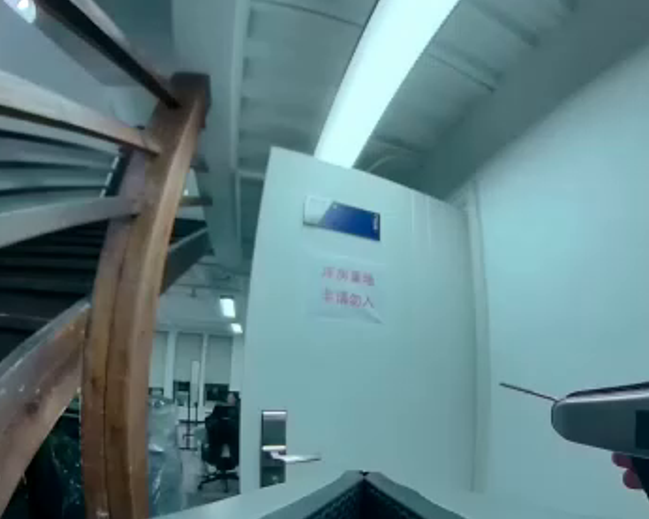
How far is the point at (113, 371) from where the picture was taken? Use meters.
0.628 meters
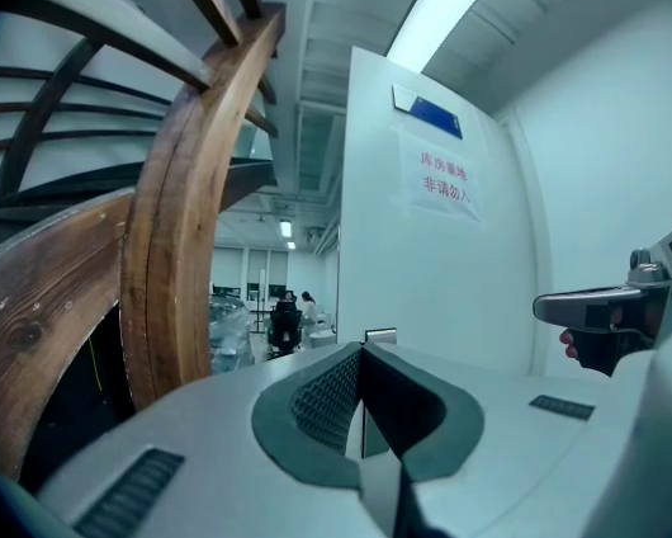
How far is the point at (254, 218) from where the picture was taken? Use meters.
3.306 meters
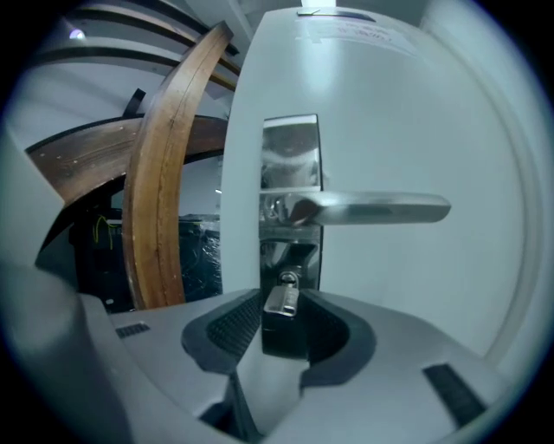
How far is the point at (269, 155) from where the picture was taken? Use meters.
0.130 meters
